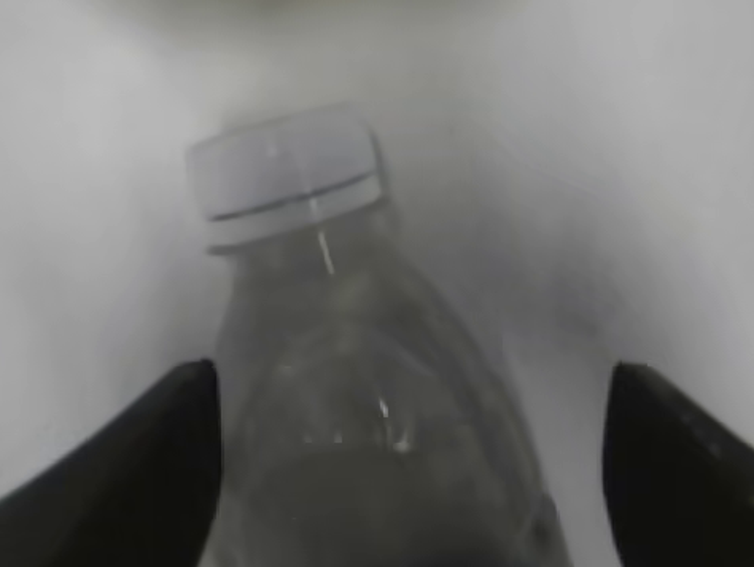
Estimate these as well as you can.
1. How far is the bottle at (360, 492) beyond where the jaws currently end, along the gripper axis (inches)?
1.1 inches.
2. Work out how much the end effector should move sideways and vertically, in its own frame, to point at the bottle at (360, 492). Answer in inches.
Left 0.4 inches / down 1.3 inches.
